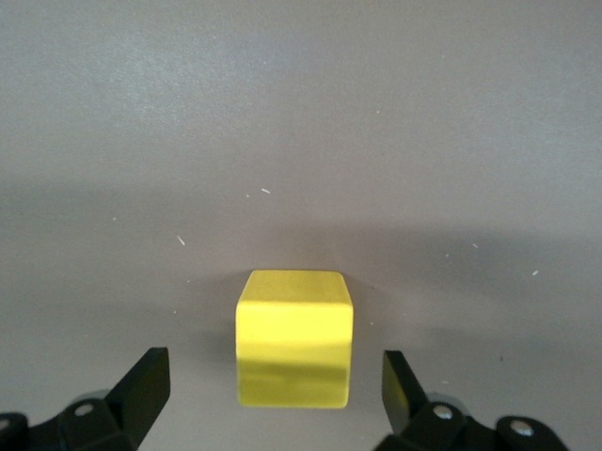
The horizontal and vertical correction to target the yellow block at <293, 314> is 0.7cm right and 2.3cm up.
